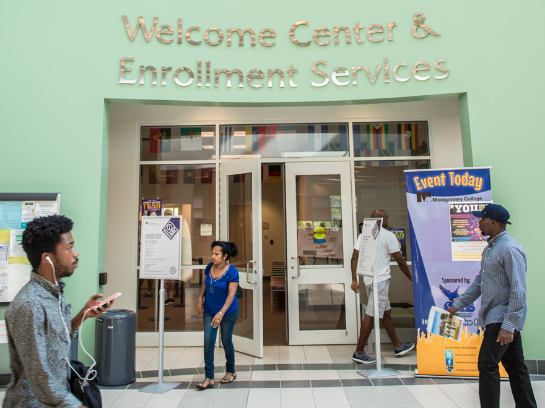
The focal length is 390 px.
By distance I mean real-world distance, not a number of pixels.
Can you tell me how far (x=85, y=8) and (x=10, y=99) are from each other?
139 cm

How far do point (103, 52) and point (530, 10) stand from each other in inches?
201

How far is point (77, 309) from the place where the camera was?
427cm

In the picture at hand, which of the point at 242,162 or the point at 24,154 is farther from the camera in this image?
the point at 242,162

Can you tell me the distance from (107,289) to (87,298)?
1262 mm

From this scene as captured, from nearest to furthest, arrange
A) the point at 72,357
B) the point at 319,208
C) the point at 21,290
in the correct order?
the point at 21,290, the point at 72,357, the point at 319,208

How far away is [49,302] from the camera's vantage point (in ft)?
5.55

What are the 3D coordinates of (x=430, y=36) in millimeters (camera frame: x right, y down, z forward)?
(1920, -2033, 4729)

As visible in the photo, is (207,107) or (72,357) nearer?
(72,357)

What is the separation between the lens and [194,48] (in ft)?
15.6

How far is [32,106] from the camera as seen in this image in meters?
4.46

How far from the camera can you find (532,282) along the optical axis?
14.3 ft

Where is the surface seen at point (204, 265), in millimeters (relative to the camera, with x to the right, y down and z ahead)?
(-998, 899, 5669)

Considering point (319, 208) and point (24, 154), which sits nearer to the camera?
point (24, 154)

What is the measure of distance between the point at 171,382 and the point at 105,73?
3.63m

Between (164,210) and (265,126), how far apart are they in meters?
1.97

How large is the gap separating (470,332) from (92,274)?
417 cm

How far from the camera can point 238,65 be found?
4788mm

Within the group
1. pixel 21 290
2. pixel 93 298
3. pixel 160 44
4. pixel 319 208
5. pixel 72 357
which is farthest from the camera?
pixel 319 208

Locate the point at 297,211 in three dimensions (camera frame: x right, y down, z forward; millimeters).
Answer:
(365, 104, 5681)

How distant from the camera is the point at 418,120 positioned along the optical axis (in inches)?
229

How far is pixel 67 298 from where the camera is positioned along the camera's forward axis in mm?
4293

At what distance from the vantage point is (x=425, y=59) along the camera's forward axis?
15.5ft
